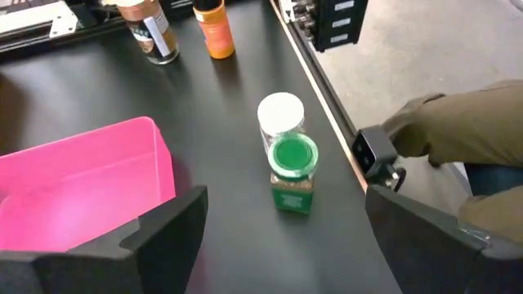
Q1. Tell me whether the green-lidded spice jar at (292, 149) sits left of the fingers.
A1. no

Q2. What vertical correction in the tool frame aligns the tool tip with the white-lidded jar at (280, 109)?
A2. Measured in the wrist cam image, the white-lidded jar at (280, 109)'s vertical distance from the end effector's aim line is 0.2 in up.

